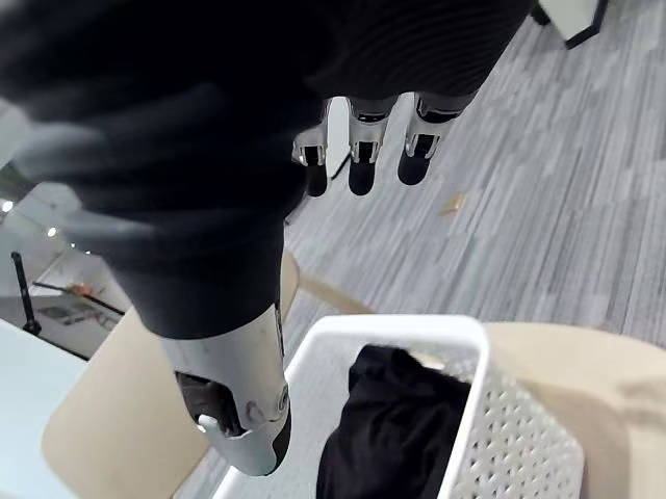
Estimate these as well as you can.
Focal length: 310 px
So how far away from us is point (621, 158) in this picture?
80.5 cm
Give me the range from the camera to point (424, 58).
6.2 cm
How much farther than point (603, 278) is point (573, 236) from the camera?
11.1 cm
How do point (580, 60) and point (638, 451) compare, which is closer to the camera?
point (638, 451)
